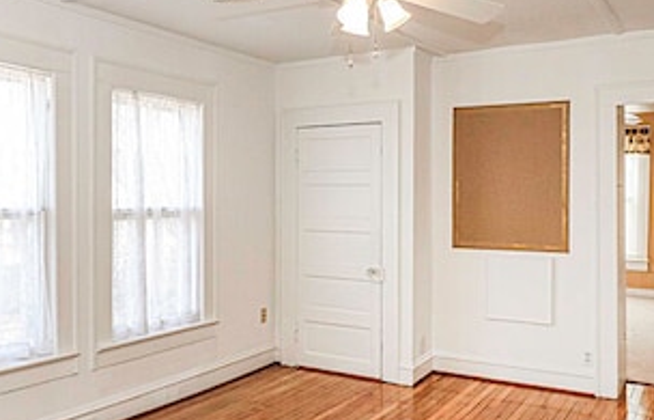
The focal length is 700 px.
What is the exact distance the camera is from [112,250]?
4435 millimetres

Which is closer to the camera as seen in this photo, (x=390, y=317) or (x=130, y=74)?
(x=130, y=74)

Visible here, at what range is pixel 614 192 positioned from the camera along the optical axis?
17.1ft

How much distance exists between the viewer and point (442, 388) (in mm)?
5419

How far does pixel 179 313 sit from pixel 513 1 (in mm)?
3065

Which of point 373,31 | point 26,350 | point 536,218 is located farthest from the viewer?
point 536,218

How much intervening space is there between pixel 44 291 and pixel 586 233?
383 centimetres

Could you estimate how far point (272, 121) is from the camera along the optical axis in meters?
6.04

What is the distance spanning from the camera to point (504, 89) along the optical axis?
5.58m

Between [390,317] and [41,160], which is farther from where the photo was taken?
[390,317]

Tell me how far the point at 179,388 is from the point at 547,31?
3.63 meters

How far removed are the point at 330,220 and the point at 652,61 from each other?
8.71 ft

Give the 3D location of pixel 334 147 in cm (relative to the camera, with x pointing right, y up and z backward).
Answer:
(5, 52, -579)

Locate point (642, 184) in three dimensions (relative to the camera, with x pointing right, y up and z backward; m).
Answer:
(4.43, 0.37, -10.17)

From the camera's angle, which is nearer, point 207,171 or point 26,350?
point 26,350

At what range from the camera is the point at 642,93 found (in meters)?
5.08

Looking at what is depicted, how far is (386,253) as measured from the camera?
18.3 ft

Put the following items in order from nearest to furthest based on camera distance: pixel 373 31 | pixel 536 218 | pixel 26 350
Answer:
1. pixel 26 350
2. pixel 373 31
3. pixel 536 218

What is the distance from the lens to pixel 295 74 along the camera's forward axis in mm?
5964

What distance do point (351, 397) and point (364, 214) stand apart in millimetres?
1441

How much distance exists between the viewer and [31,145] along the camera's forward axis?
12.7 ft

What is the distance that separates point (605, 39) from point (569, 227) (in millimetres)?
1388

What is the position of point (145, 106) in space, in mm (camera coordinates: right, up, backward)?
(-1251, 708, -4697)
